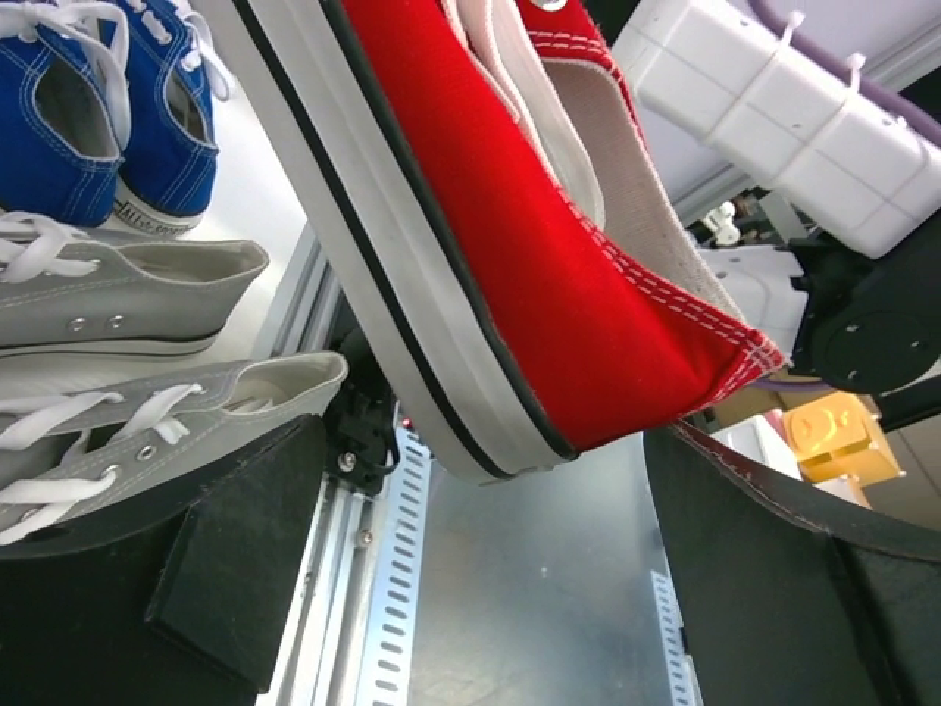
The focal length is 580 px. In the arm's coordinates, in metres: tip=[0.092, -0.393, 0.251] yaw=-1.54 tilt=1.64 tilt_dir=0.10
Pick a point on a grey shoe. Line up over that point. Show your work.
Grey shoe: at (106, 293)
Where the gripper would land: (134, 646)
Offset right in the image ≈ -0.093 m
Offset up in the image ≈ 0.123 m
Image right, in the arm's axes = (cos(yaw), sin(yaw)) = (cos(-1.54), sin(-1.54)) = (0.031, -1.000)
Image up, in the arm's axes = (-sin(yaw), cos(yaw)) = (1.000, 0.031)
Move = offset right × image right + offset up × image up = -0.093 × (0.031, -1.000) + 0.123 × (1.000, 0.031) = (0.120, 0.097) m
Target = tip + move = (0.092, -0.393) + (0.120, 0.097) = (0.212, -0.296) m
Distance to move = √(0.120² + 0.097²) = 0.154 m
Already lined up (within 0.02 m)? 0.154 ≥ 0.02, so no
